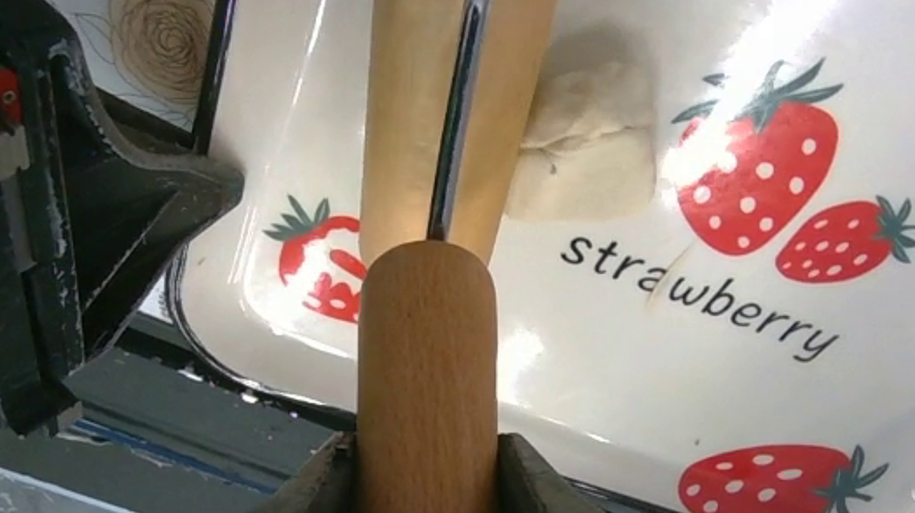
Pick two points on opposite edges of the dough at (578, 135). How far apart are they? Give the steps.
Actual size ≈ 4.4 cm
Endpoints: (577, 73), (581, 219)
Apparent size = sqrt((581 - 577)^2 + (219 - 73)^2) = 146 px
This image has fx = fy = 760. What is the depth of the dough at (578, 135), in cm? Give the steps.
Depth = focal length * actual size / apparent size = 760 * 4.4 / 146 = 22.9 cm
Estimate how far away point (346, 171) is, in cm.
24.0
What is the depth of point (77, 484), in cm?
38.2
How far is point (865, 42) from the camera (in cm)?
20.0
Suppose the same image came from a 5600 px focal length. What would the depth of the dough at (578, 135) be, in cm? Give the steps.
Depth = focal length * actual size / apparent size = 5600 * 4.4 / 146 = 168.8 cm
